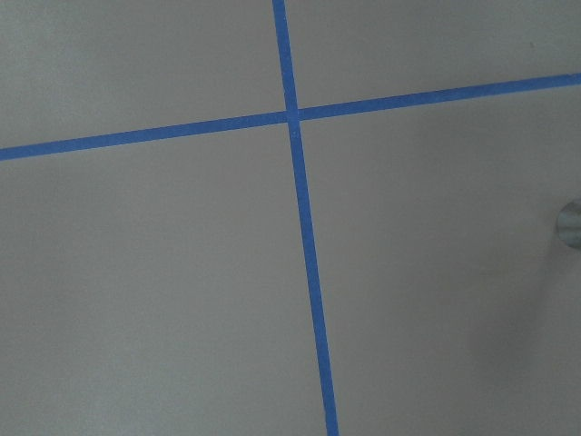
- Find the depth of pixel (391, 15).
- approx. 35.2 cm
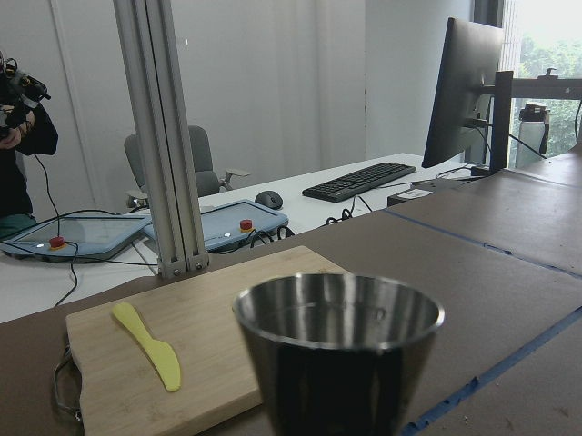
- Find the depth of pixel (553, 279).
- approx. 53.7 cm
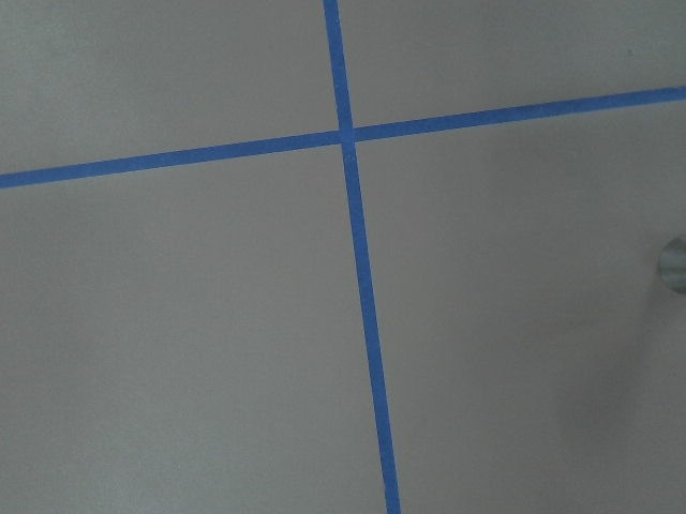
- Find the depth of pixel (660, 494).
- approx. 35.9 cm
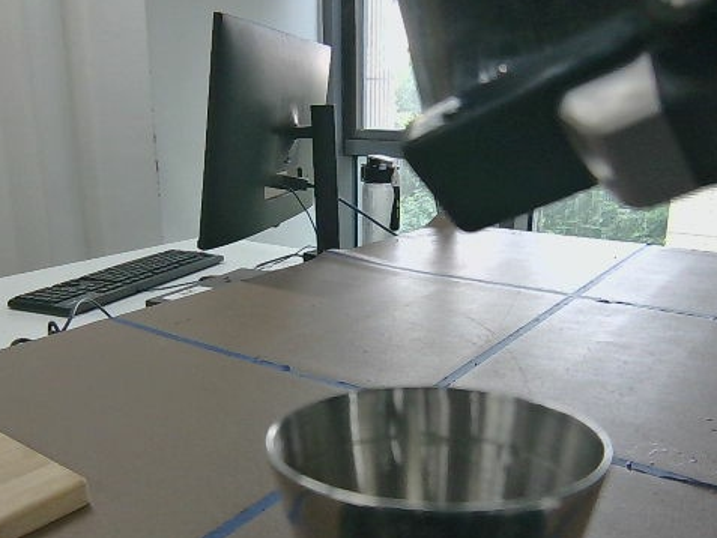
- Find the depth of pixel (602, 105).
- approx. 9.5 cm
